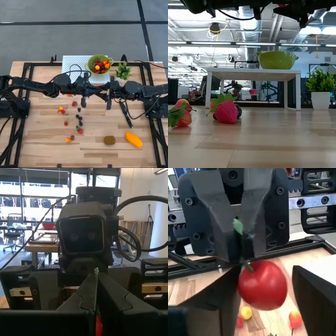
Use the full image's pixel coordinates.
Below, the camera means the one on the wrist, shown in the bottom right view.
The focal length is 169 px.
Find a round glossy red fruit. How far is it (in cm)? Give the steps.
Position in the image: (263, 284)
Edge pixels: (262, 260), (262, 310)
Span in pixels = 310 − 260 = 50 px
True span ≈ 2.6 cm
Distance = focal length × true span ÷ span in pixels = 169 × 2.6 ÷ 50 = 8.8 cm
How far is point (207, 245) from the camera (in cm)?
12.6
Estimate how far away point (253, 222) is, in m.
0.068
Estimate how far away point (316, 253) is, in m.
0.646
